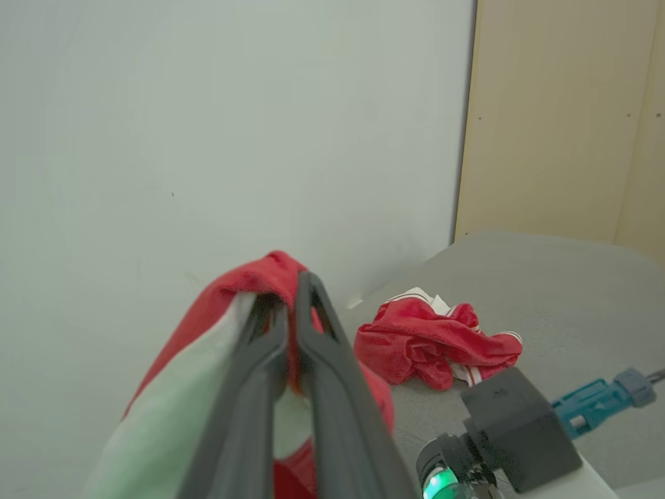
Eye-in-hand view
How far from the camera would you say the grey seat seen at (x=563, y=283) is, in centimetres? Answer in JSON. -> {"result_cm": 85.5}
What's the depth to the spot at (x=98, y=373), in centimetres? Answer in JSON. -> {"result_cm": 59.0}
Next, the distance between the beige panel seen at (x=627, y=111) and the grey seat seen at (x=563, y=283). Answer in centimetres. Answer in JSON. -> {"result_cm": 84.5}
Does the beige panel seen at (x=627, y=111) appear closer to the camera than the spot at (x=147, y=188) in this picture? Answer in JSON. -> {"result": false}
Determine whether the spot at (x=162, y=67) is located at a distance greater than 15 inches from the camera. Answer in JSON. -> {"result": true}
